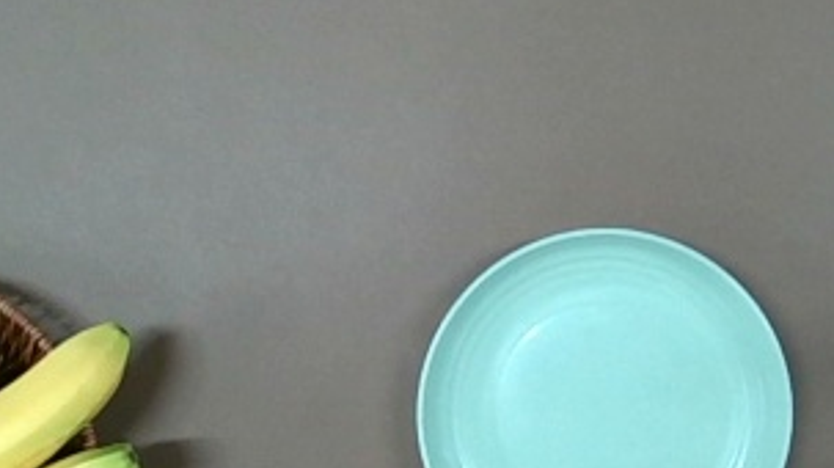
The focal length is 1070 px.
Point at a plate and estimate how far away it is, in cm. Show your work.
Position in the image: (606, 389)
Opposite edges: (417, 414), (791, 414)
Size in pixels = 791 − 417 = 374 px
True size ≈ 19.8 cm
Distance = focal length × true size / size in pixels = 1070 × 19.8 / 374 = 56.6 cm
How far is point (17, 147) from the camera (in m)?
0.579
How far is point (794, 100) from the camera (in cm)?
56.3
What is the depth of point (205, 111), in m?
0.573
